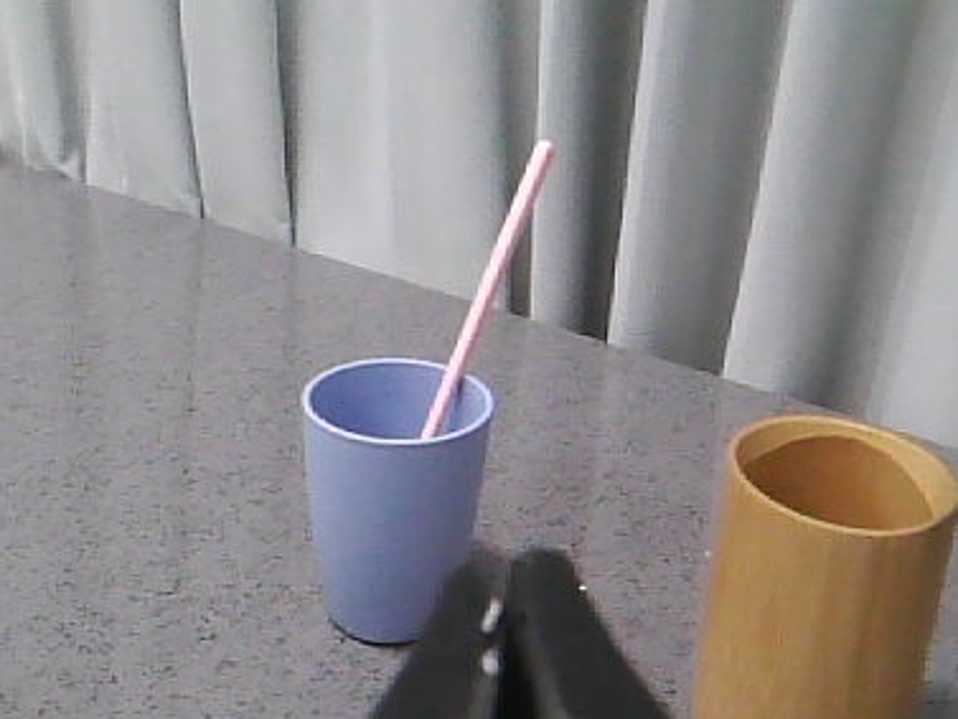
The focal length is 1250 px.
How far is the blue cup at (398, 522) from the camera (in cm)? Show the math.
Actual size ~ 12.0 cm
Endpoints: (398, 359), (398, 641)
Size in the image = 641 - 359 = 282 px
Distance = focal length * actual size / size in the image = 1250 * 12.0 / 282 = 53.2 cm
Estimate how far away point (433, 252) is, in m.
0.91
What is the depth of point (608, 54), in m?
0.82
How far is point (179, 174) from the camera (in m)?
1.02
